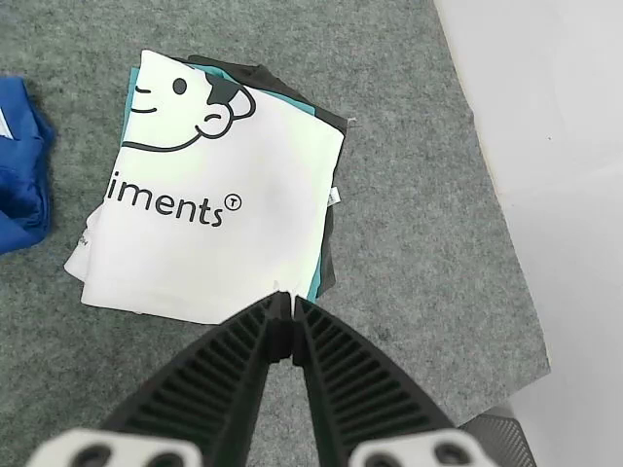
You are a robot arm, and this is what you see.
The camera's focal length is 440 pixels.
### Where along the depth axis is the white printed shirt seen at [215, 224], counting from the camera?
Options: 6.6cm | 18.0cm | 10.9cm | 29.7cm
29.7cm

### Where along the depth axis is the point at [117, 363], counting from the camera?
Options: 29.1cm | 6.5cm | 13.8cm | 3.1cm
29.1cm

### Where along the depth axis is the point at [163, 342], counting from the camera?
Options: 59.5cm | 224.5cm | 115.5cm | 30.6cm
30.6cm

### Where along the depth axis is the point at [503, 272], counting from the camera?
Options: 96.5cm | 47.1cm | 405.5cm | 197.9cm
47.1cm

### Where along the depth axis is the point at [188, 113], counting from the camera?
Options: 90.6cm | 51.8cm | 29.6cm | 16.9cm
29.6cm

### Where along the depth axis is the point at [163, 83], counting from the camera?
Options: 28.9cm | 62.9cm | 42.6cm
28.9cm

